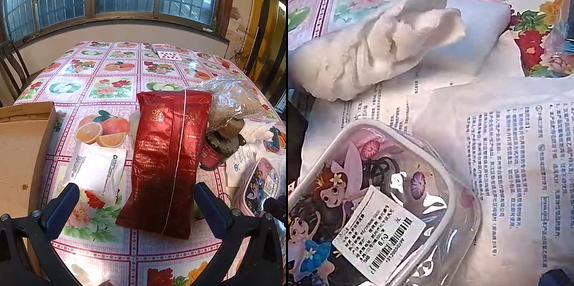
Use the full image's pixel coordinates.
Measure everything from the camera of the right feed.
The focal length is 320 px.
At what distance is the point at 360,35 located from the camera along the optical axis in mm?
162

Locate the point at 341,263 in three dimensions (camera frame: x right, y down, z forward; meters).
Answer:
(-0.035, 0.047, 0.118)

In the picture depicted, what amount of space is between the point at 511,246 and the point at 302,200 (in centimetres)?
9.2

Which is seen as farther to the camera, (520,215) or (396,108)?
(396,108)

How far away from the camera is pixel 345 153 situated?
0.457 ft

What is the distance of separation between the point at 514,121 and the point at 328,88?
10.9 cm

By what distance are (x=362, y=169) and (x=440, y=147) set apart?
3.6 centimetres

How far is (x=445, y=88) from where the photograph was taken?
17.0cm

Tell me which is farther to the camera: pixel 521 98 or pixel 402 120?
pixel 402 120

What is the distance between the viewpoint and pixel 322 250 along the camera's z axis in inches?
4.82

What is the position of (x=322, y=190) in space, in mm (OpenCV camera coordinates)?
(-48, 21, 135)

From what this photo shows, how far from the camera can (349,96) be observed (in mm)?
192

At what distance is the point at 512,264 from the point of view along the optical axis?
0.12 metres

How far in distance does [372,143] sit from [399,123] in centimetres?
4.7

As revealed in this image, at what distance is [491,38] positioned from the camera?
200 millimetres

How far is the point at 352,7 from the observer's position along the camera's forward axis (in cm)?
28.8

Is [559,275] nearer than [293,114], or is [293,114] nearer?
[559,275]

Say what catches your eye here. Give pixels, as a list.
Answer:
- clear cartoon-print pouch (362, 236)
